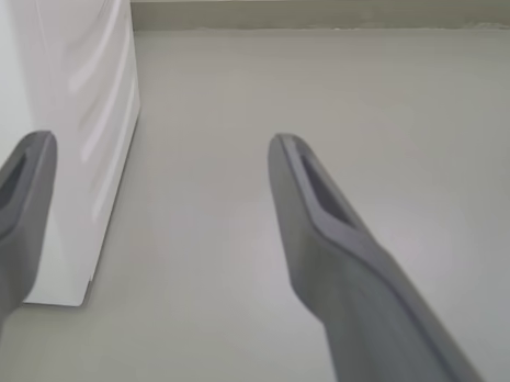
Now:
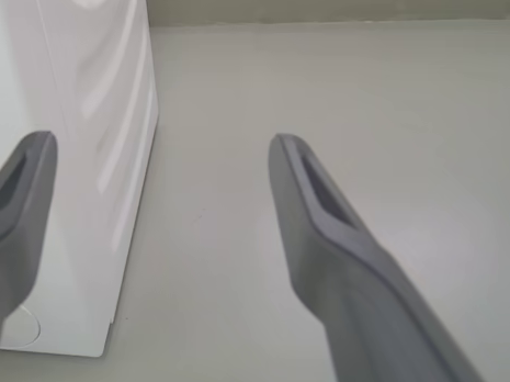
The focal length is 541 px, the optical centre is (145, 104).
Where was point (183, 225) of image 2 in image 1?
[159, 201]
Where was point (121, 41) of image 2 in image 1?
[105, 32]
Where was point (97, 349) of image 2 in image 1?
[76, 300]
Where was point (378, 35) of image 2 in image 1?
[345, 41]
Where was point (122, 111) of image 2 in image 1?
[105, 94]
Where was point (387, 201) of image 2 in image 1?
[342, 182]
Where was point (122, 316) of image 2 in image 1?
[101, 276]
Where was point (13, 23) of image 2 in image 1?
[13, 0]
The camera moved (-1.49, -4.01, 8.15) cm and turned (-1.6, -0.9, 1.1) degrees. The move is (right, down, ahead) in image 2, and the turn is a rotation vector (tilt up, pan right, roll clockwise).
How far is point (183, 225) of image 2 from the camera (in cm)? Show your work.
In image 1: (159, 201)
Lens distortion: small
Corrected for the turn = (159, 201) rotated by (1.6, 0.9, -1.1) degrees = (169, 185)
Parallax in y = 185 − 225 = -40 px
Pixels from centre = 185 − 104 = 81 px
Depth = (focal length × move down − pixels from centre × move ahead) ÷ parallax = (541 × (-4.01) − 81 × 8.15) ÷ (-40) = (-2169.41 − 660.15) ÷ (-40) = -2829.56 ÷ (-40) = 70.7 cm
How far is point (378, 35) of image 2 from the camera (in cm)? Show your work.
In image 1: (345, 41)
Lens distortion: small
Corrected for the turn = (345, 41) rotated by (1.6, 0.9, -1.1) degrees = (354, 21)
Parallax in x = 354 − 378 = -24 px
Pixels from centre = 354 − 145 = 209 px
Depth = (focal length × move right − pixels from centre × move ahead) ÷ parallax = (541 × (-1.49) − 209 × 8.15) ÷ (-24) = (-806.09 − 1703.35) ÷ (-24) = -2509.44 ÷ (-24) = 104.6 cm
